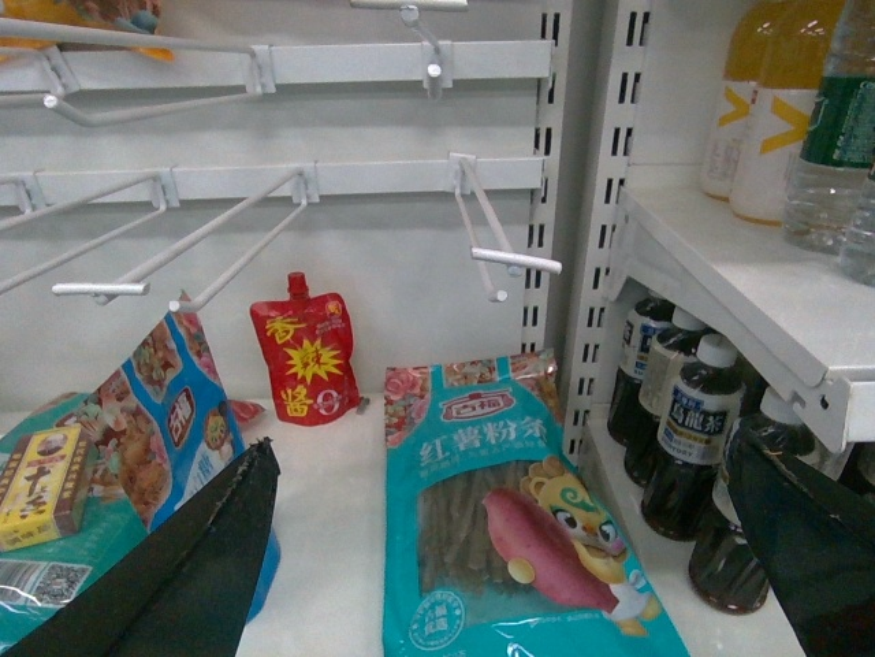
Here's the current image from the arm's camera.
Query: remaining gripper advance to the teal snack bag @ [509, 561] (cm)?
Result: About 18.8 cm along the axis.
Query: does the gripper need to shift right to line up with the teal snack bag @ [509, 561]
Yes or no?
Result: Yes.
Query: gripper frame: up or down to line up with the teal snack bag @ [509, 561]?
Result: It's down.
